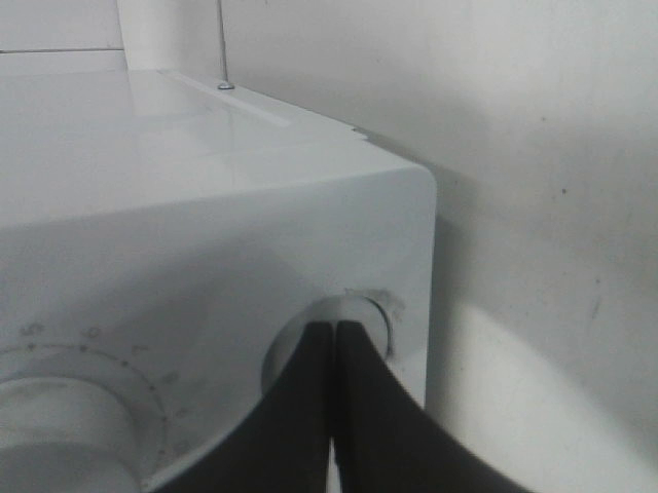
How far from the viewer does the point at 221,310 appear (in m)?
0.10

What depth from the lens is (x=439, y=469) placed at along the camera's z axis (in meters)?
0.07

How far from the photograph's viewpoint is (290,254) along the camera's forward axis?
10.8 cm

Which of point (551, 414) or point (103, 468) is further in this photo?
point (551, 414)

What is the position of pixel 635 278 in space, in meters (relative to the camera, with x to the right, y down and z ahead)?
(0.057, 0.010, 0.097)

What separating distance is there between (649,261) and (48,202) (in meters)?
0.11

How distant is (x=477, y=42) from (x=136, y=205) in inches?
3.46

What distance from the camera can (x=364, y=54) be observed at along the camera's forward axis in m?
0.17

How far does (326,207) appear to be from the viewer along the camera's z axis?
10.9cm

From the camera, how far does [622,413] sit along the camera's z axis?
0.342 ft

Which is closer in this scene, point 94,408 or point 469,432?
point 94,408

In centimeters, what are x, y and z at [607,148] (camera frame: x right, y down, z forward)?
(5.3, -1.5, 9.8)

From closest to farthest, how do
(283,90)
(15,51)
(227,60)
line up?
(283,90) → (227,60) → (15,51)

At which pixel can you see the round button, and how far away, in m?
[372, 313], 0.123 m

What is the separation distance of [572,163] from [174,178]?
83mm

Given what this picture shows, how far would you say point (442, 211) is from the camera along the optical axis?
14.8 centimetres

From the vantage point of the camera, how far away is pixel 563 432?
0.12 metres

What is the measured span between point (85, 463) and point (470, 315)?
10.0 cm
